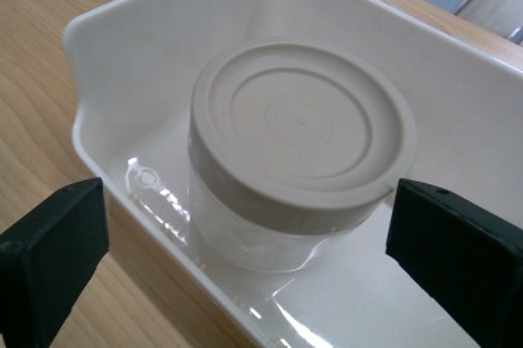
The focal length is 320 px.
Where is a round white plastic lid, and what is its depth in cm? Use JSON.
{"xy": [304, 122], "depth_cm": 11.7}
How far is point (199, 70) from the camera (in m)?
0.20
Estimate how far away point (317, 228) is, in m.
0.10
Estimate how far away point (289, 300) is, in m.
0.16
